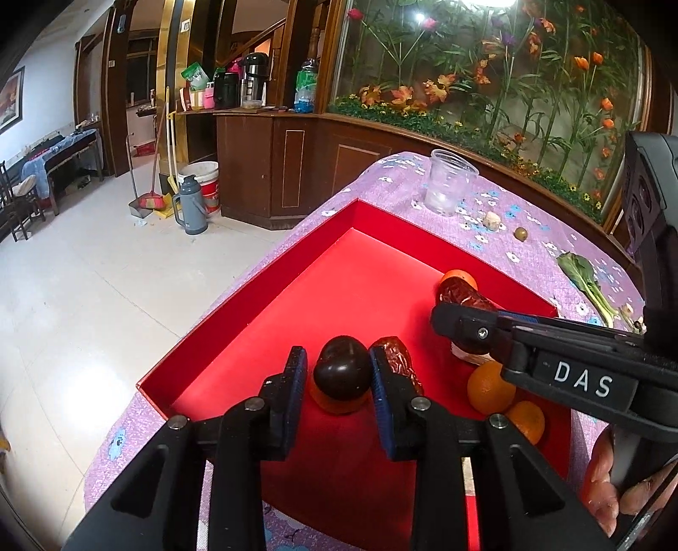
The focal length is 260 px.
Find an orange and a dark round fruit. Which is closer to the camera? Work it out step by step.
Orange: at (490, 395), depth ≈ 12.8 cm
Dark round fruit: at (342, 374), depth ≈ 10.2 cm
Comparison: 10.2 < 12.8
Closer to the camera: dark round fruit
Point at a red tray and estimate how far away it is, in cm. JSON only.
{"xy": [363, 276], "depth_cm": 21.2}
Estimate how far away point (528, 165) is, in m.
0.97
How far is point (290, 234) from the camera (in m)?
0.26
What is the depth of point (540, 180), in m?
0.97
